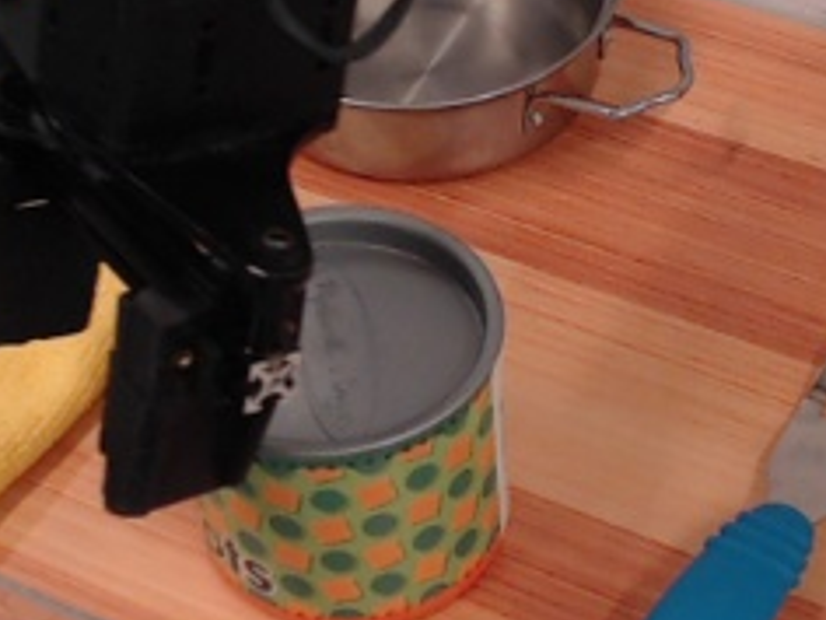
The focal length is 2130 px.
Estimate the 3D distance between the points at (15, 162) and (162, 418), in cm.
6.9
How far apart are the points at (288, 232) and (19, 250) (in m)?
0.085
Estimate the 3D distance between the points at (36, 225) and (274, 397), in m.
0.068
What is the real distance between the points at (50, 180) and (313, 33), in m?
0.059
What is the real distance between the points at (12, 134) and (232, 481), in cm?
7.5
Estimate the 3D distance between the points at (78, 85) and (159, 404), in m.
0.054
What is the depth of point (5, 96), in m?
0.385
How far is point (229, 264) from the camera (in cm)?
34.8
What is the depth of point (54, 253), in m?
0.407
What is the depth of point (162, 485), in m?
0.363
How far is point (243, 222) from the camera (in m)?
0.339
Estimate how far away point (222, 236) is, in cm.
33.4
